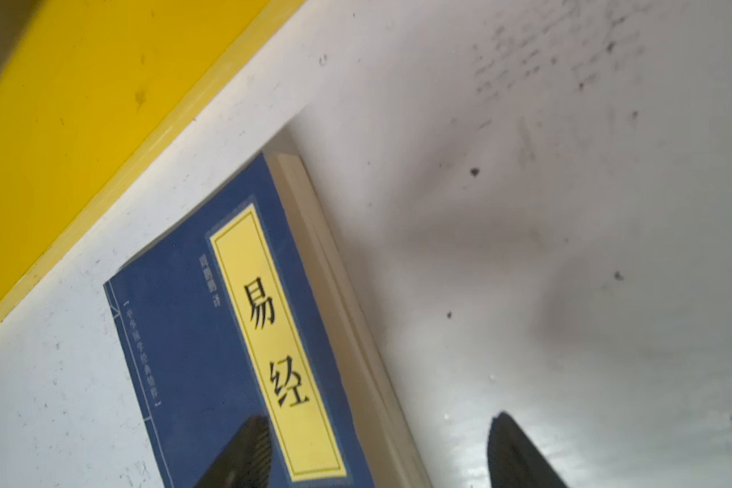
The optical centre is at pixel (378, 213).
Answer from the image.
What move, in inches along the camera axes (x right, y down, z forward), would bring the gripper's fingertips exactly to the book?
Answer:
-2.0, -0.2, 2.1
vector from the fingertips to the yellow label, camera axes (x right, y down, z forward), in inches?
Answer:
-1.7, -0.8, 1.8
